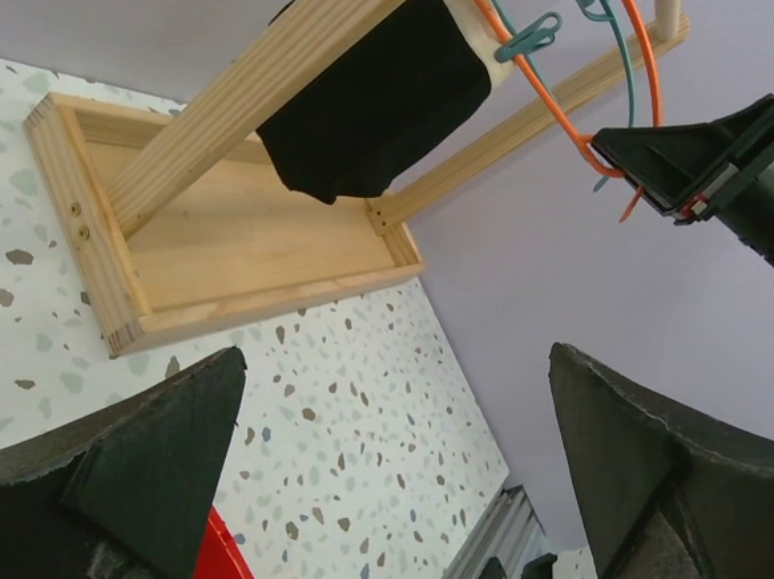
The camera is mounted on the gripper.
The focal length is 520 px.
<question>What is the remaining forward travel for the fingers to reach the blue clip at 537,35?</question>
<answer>13.0 inches.</answer>
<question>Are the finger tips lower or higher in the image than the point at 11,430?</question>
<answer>Higher.</answer>
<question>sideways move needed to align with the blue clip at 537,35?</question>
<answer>Right: 3.9 inches.</answer>
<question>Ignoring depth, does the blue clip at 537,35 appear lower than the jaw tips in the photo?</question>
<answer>No.</answer>
